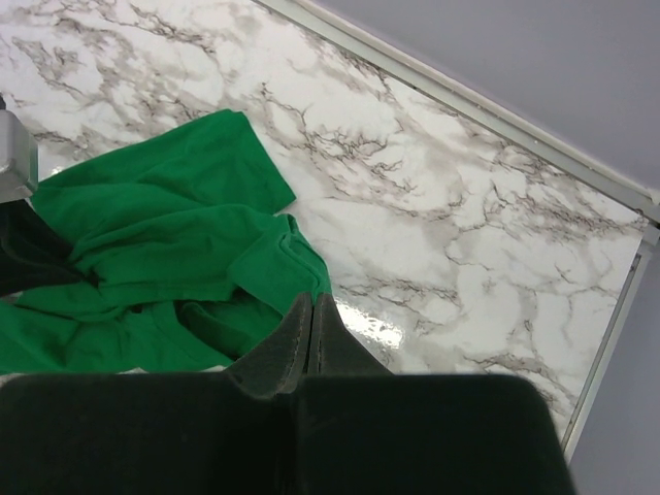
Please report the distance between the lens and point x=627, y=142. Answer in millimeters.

432mm

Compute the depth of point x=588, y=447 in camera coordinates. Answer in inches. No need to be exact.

17in

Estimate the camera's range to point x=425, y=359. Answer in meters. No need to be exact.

0.42m

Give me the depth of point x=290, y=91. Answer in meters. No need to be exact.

0.44m

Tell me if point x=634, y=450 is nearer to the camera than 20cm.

No

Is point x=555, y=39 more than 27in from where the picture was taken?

No

